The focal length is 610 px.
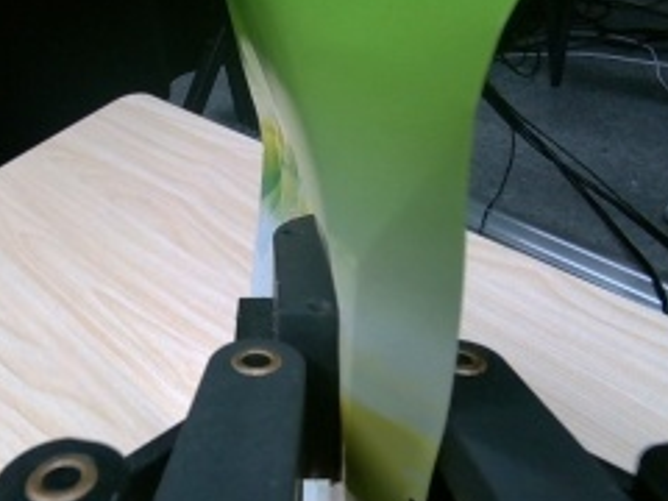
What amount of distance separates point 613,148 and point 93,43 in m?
1.149

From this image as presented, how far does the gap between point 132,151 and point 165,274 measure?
15.4cm

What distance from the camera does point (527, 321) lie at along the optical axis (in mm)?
335

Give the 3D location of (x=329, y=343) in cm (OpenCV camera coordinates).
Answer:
(-0.1, 1.3, 8.4)

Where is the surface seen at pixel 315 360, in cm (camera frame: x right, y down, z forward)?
(-0.3, 1.5, 8.4)

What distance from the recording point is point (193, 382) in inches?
12.67

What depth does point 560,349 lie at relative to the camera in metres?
0.322

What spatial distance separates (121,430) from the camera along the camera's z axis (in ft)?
1.001

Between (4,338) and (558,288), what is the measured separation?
327 mm

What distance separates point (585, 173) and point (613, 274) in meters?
0.281

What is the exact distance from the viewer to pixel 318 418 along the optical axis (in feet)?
0.275

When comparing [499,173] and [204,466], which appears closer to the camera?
[204,466]

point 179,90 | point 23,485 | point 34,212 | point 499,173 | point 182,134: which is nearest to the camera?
point 23,485

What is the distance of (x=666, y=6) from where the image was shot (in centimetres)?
179.2

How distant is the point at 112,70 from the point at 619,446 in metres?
1.229

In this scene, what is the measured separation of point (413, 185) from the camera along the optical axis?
59mm

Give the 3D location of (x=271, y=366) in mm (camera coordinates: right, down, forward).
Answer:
(-8, 14, 74)

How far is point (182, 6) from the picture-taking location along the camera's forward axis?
4.542 feet

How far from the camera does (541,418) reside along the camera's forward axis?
6.9 cm

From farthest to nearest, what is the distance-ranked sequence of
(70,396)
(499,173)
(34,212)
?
(499,173) → (34,212) → (70,396)

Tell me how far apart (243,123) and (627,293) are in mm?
981

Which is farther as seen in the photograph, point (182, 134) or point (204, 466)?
point (182, 134)

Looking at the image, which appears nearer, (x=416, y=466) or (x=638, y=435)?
(x=416, y=466)
